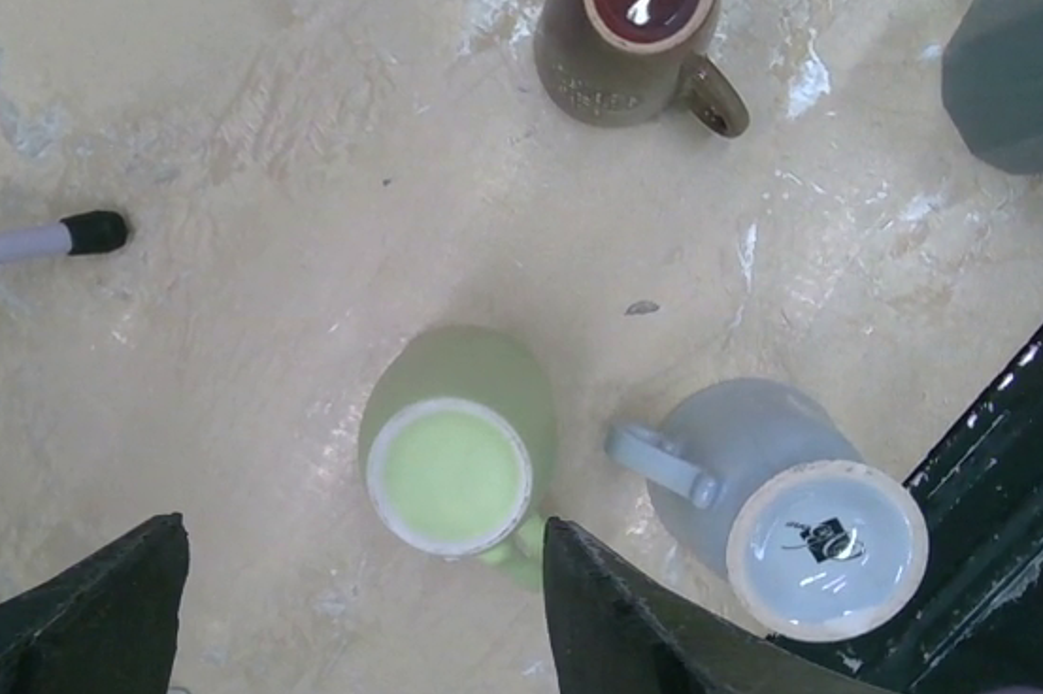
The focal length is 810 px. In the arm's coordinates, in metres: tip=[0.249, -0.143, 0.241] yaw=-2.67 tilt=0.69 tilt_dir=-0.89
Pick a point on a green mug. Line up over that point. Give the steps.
Green mug: pixel (453, 449)
Spot straight below the gripper: (441, 407)
Error right in the picture ≈ 0.005 m
Error up in the picture ≈ -0.015 m
Picture right, in the arm's axes = (cos(yaw), sin(yaw)) = (cos(-2.67), sin(-2.67)) = (-0.891, -0.454)
Picture up, in the arm's axes = (-sin(yaw), cos(yaw)) = (0.454, -0.891)
Move = error right * picture right + error up * picture up = 0.005 * (-0.891, -0.454) + (-0.015) * (0.454, -0.891) = (-0.011, 0.011) m
Goal = tip + move = (0.249, -0.143) + (-0.011, 0.011) = (0.238, -0.132) m
Distance to move = sqrt((-0.011)^2 + 0.011^2) = 0.016 m
Lined up before moving (within 0.02 m)? 0.016 < 0.02, so yes
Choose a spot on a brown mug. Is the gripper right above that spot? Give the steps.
Brown mug: pixel (632, 23)
Spot straight below the gripper: (441, 407)
Error right in the picture ≈ 0.057 m
Error up in the picture ≈ 0.123 m
Picture right, in the arm's axes = (cos(yaw), sin(yaw)) = (cos(-2.67), sin(-2.67)) = (-0.891, -0.454)
Picture up, in the arm's axes = (-sin(yaw), cos(yaw)) = (0.454, -0.891)
Move = error right * picture right + error up * picture up = 0.057 * (-0.891, -0.454) + 0.123 * (0.454, -0.891) = (0.005, -0.135) m
Goal = tip + move = (0.249, -0.143) + (0.005, -0.135) = (0.254, -0.278) m
Distance to move = sqrt(0.005^2 + (-0.135)^2) = 0.135 m
Lined up (within 0.02 m)? 0.135 >= 0.02, so no
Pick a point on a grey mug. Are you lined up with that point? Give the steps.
Grey mug: pixel (804, 506)
Spot straight below the gripper: (441, 407)
Error right in the picture ≈ 0.125 m
Error up in the picture ≈ -0.033 m
Picture right, in the arm's axes = (cos(yaw), sin(yaw)) = (cos(-2.67), sin(-2.67)) = (-0.891, -0.454)
Picture up, in the arm's axes = (-sin(yaw), cos(yaw)) = (0.454, -0.891)
Move = error right * picture right + error up * picture up = 0.125 * (-0.891, -0.454) + (-0.033) * (0.454, -0.891) = (-0.126, -0.027) m
Goal = tip + move = (0.249, -0.143) + (-0.126, -0.027) = (0.123, -0.170) m
Distance to move = sqrt((-0.126)^2 + (-0.027)^2) = 0.129 m
Lined up (within 0.02 m)? 0.129 >= 0.02, so no
